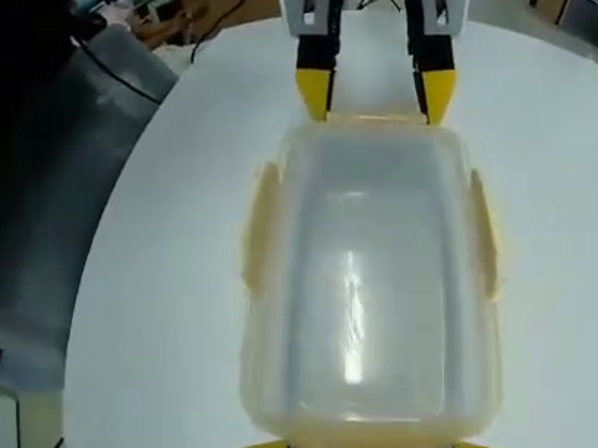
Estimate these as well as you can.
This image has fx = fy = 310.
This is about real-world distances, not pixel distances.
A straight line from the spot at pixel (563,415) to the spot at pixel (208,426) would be 24.6cm long.
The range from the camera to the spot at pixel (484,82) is 32.3cm.
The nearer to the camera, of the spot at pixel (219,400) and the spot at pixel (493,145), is the spot at pixel (219,400).
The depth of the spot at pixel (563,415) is 11.9cm.
